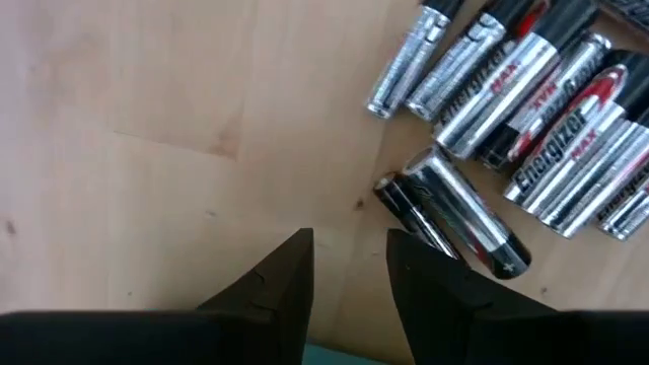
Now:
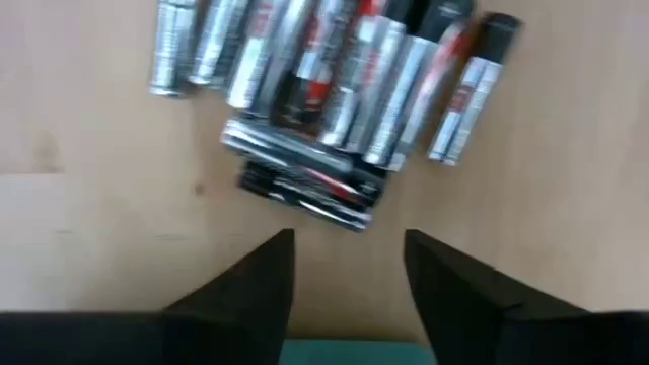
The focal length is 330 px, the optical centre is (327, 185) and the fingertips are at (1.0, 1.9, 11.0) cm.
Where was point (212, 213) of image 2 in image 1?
[361, 229]
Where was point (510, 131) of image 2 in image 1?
out of view
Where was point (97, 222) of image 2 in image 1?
[249, 212]
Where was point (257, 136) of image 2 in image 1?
[445, 178]
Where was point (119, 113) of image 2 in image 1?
[316, 116]
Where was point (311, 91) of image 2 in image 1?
[517, 143]
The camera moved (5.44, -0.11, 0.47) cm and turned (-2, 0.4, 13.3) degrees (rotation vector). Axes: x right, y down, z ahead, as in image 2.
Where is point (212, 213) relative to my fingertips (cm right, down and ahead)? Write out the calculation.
In image 1: (361, 229)
Lens distortion: small
Without the rotation = (361, 229) rotated by (2, -0.4, -13.3) degrees = (366, 209)
Disparity in x = 366 − 212 = 154 px
Pixels from centre = 366 − 327 = 39 px
Depth = (focal length × move right − pixels from centre × move ahead) ÷ disparity = (330 × 5.44 − 39 × 0.47) ÷ 154 = (1795.2 − 18.33) ÷ 154 = 1776.87 ÷ 154 = 11.5 cm
Right of the camera = (x − centre x) × depth ÷ focal length = (212 − 327) × 11.5 ÷ 330 = -4.0 cm
Down from the camera = (y − centre y) × depth ÷ focal length = (213 − 185) × 11.5 ÷ 330 = 1.0 cm
Offset = (right, down, depth) − fingertips = (-4.0, 1.0, 11.5) − (1.0, 1.9, 11.0) = (-5.0, -0.9, 0.5) cm
Between the fingers? no
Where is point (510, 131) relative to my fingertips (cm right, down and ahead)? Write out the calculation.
In image 1: out of view, so can't triangulate
Depth ≈ 10.3 cm
Right of the camera = (x − centre x) × depth ÷ focal length = (510 − 327) × 10.3 ÷ 330 = 5.7 cm
Down from the camera = (y − centre y) × depth ÷ focal length = (131 − 185) × 10.3 ÷ 330 = -1.7 cm
Offset = (right, down, depth) − fingertips = (5.7, -1.7, 10.3) − (1.0, 1.9, 11.0) = (4.7, -3.6, -0.7) cm
Between the fingers? no
